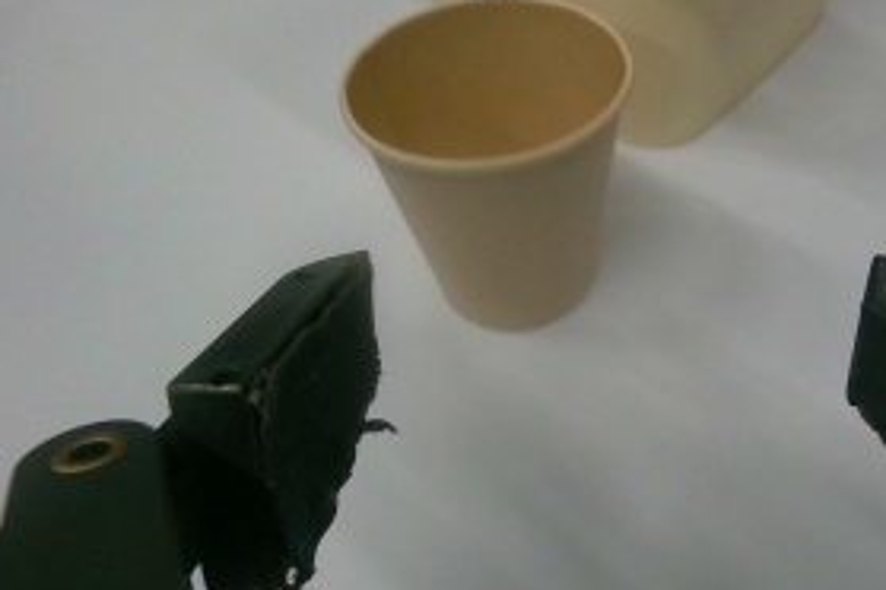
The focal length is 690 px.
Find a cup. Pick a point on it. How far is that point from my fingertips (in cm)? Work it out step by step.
Where the fingertips would meet: at (599, 306), depth: about 11.2 cm
Cup: at (487, 84), depth: about 21.6 cm
Forward = object depth - fingertip depth = 21.6 - 11.2 = 10.4 cm
Right of the fingertips: about -2.7 cm
Down from the fingertips: about -6.3 cm
Straight-line distance = sqrt(forward^2 + right^2 + down^2) = sqrt(10.4^2 + (-2.7)^2 + (-6.3)^2) = 12.5 cm
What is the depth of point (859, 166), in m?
0.259
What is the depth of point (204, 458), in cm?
6.7
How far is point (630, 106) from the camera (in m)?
0.257
